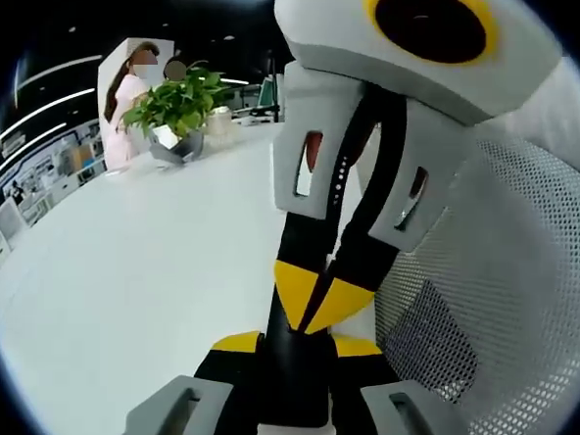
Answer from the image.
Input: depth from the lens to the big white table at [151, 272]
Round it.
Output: Around 17 cm.
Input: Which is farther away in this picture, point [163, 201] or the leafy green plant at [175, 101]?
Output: The farther one is the leafy green plant at [175, 101].
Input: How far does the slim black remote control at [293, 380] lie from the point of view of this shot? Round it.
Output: 8 cm from the camera.
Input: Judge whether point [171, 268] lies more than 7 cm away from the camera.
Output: Yes.
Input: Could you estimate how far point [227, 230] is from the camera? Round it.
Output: That's 23 cm.
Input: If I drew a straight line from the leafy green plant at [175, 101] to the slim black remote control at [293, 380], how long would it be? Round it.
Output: Estimated: 67 cm.
